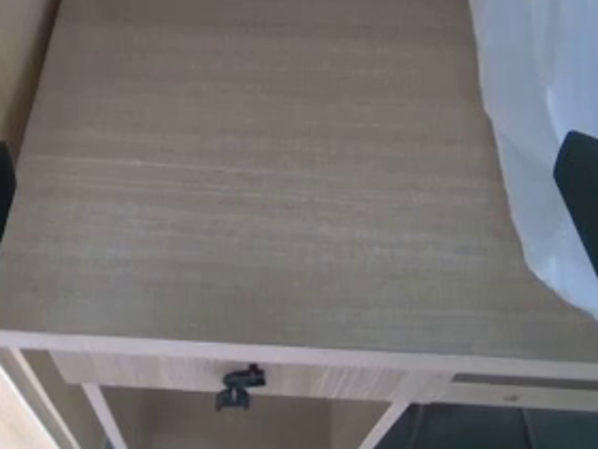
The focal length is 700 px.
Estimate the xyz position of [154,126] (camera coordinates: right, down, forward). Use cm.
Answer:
(-10.6, -6.9, 50.0)

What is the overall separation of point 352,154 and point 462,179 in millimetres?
78

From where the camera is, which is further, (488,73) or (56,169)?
(488,73)

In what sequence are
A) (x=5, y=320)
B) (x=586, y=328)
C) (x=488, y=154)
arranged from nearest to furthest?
(x=5, y=320), (x=586, y=328), (x=488, y=154)

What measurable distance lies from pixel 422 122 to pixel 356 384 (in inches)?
7.73

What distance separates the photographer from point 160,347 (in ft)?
1.40

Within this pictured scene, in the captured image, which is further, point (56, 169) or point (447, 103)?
point (447, 103)

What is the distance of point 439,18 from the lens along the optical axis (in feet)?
1.95

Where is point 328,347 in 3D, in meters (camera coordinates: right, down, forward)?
(0.015, 0.073, 0.428)

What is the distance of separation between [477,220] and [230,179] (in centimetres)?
16.7

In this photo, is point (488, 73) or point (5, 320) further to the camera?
point (488, 73)

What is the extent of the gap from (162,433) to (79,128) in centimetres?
57.9

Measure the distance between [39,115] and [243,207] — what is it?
0.16 meters

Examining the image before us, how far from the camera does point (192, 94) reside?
519 mm

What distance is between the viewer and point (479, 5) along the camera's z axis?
1.797 ft

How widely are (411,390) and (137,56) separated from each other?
326mm

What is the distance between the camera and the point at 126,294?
16.91 inches

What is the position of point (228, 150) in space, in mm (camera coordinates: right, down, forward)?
(-52, -52, 498)

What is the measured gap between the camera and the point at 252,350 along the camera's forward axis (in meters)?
0.43

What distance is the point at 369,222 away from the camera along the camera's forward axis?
1.575 feet

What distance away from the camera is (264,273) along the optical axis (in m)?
0.45

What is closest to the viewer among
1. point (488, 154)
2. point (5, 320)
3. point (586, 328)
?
point (5, 320)

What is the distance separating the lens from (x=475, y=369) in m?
0.45
